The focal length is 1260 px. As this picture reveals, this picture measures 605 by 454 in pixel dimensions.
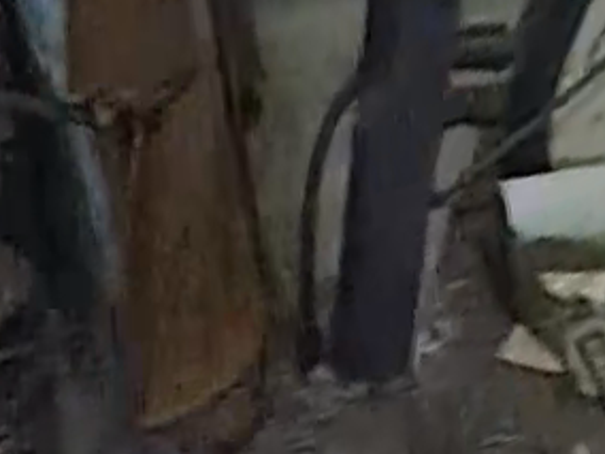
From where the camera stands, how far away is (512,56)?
38.91 inches

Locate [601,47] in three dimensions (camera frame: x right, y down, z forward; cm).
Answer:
(21.3, -12.7, 87.6)

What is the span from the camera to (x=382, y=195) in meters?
0.968

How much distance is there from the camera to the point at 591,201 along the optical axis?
0.923 metres

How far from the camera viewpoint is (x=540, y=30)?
0.965 meters

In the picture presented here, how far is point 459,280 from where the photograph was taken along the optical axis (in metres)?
0.913

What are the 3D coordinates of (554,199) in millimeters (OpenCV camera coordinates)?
(186, -20, 916)

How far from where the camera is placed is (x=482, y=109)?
1015 mm

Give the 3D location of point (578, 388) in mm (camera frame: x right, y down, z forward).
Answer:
(170, 100, 765)

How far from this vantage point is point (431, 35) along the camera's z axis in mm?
753

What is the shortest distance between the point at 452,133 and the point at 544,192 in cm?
13.4

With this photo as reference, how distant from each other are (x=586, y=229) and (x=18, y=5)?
1.881ft

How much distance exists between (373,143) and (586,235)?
0.569 ft

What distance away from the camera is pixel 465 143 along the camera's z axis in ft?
3.418

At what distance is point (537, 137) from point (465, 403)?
228 mm

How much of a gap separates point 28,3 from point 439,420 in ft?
2.014

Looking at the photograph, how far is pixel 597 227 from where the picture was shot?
36.67 inches

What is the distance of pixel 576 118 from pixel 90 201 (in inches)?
24.60
